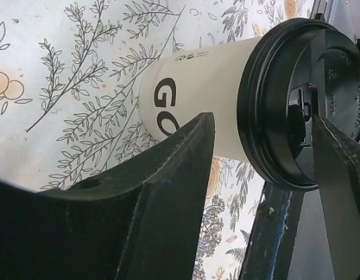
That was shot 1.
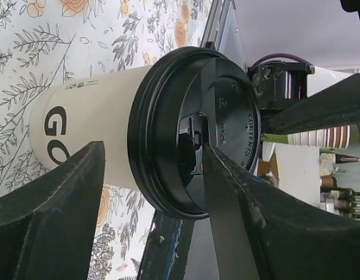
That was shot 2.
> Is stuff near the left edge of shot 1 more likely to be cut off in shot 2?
yes
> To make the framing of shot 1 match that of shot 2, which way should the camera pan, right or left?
right
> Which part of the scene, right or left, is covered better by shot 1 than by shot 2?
left
